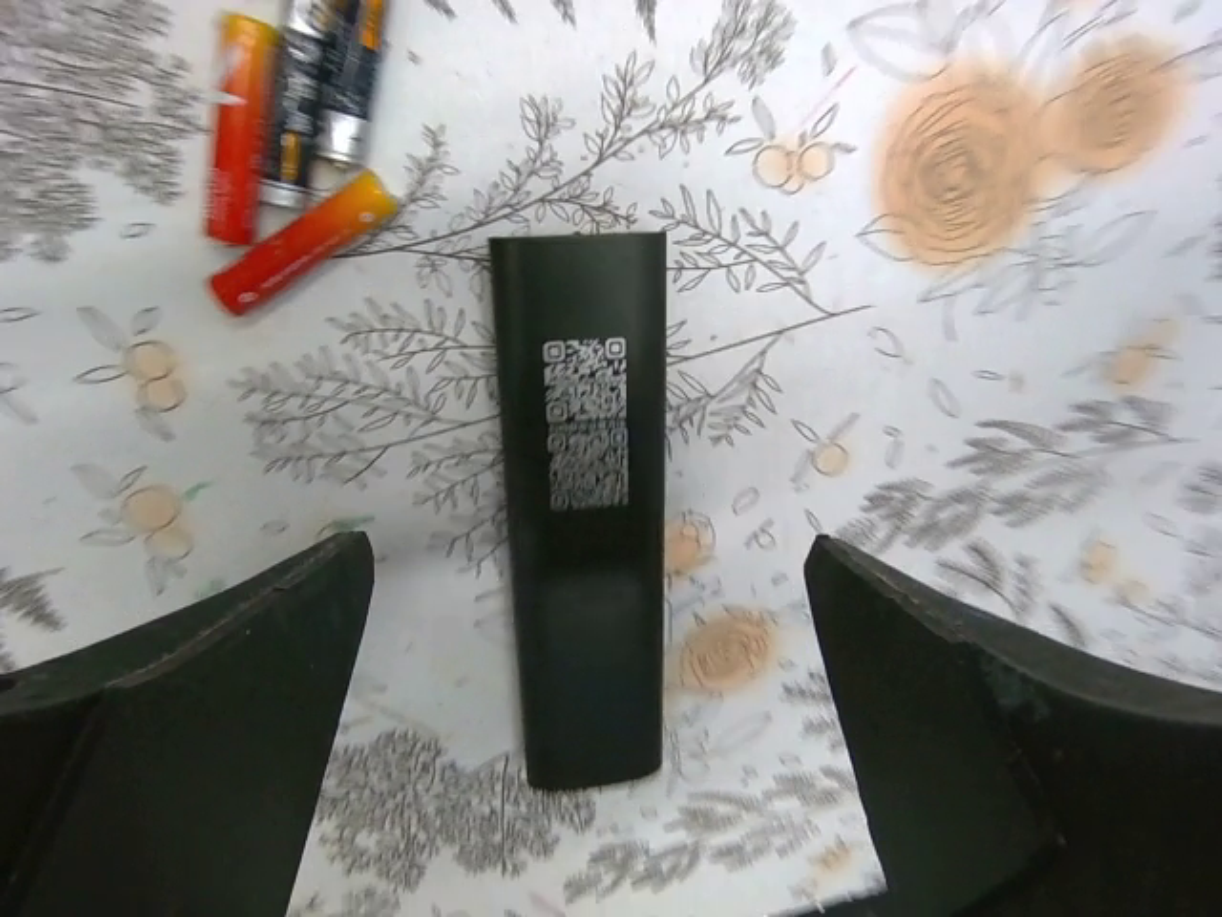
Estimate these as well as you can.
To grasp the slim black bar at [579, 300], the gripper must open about 3.8 cm.
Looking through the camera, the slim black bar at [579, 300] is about 16.4 cm away.
